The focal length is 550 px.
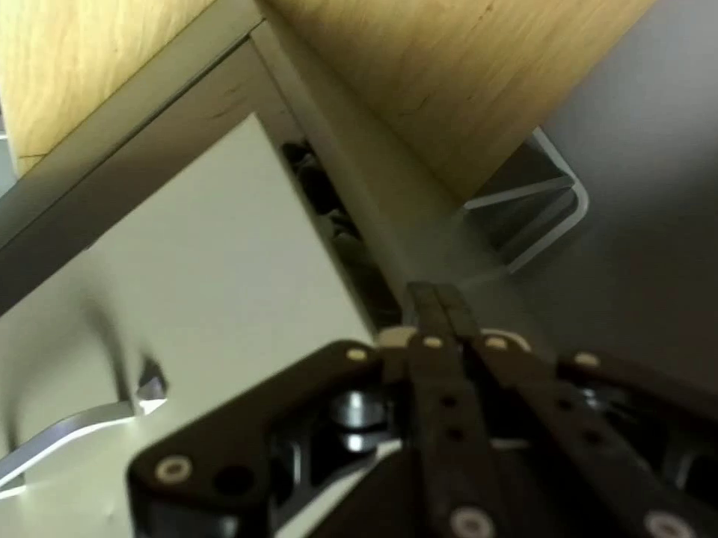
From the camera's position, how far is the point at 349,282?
0.222 m

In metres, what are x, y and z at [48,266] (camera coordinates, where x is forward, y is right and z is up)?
(0.376, -0.221, 0.002)

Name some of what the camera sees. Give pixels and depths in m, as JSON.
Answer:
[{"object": "white metal rail", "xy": [580, 202], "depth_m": 1.123}]

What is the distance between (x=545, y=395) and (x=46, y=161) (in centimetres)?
39.5

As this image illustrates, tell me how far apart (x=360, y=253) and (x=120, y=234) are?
121mm

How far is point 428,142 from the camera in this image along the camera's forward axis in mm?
669

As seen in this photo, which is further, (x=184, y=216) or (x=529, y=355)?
(x=184, y=216)

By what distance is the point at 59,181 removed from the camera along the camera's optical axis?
0.376 m

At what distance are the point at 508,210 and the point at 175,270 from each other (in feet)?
3.226

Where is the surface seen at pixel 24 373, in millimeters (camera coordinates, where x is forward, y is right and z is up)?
(287, -182, -57)

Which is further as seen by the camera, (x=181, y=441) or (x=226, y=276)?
(x=226, y=276)

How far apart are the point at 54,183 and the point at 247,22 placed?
0.181 metres

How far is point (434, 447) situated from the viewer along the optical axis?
0.087 meters

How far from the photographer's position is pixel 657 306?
1068 millimetres

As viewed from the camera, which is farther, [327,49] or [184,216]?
[327,49]

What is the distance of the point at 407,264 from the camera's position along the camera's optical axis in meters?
0.272

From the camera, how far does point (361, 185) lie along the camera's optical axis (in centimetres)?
28.6

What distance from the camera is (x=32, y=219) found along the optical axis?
38.7 cm
